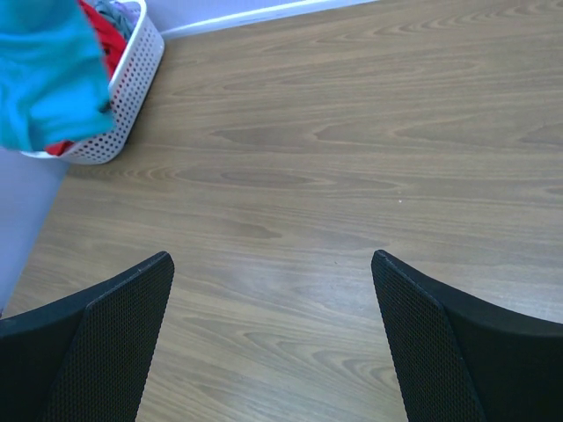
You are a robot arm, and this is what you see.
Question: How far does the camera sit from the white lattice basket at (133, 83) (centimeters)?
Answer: 64.0 cm

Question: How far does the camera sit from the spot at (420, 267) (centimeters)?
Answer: 36.6 cm

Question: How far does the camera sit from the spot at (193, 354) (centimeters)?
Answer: 44.4 cm

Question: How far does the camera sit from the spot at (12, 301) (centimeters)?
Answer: 64.0 cm

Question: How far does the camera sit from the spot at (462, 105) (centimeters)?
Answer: 40.9 cm

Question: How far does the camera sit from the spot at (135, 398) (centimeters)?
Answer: 11.3 cm

